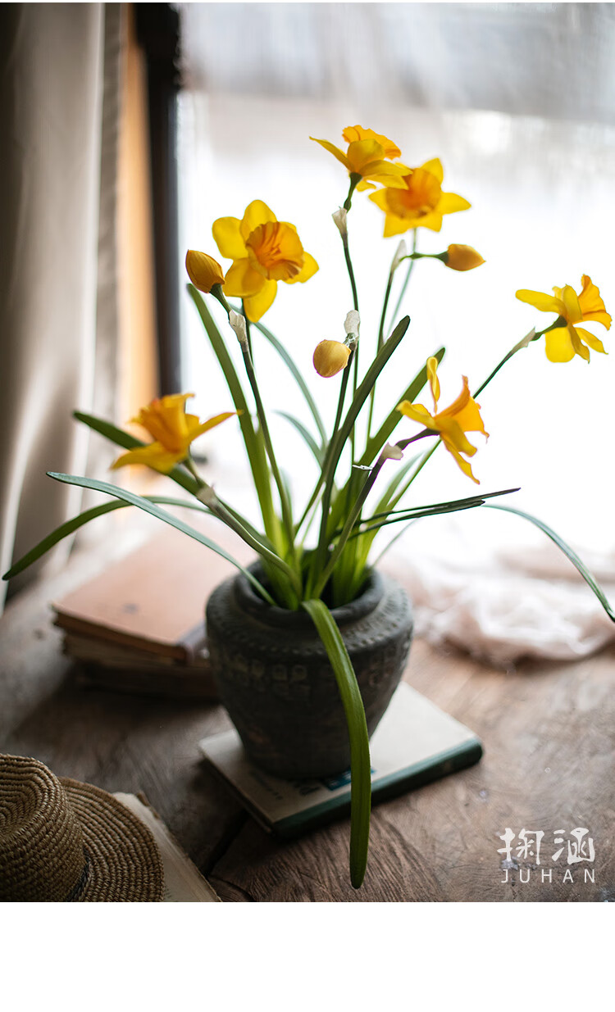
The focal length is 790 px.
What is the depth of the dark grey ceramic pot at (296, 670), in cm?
80.6
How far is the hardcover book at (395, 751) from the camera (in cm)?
92.8
